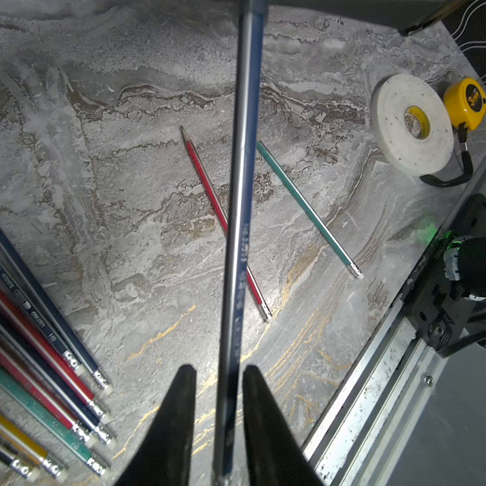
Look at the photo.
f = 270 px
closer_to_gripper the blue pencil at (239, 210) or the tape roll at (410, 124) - The blue pencil
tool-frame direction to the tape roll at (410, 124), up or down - Up
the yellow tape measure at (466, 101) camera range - 0.338 m
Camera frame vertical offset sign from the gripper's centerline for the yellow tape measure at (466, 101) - Up
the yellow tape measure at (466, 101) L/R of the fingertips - Right
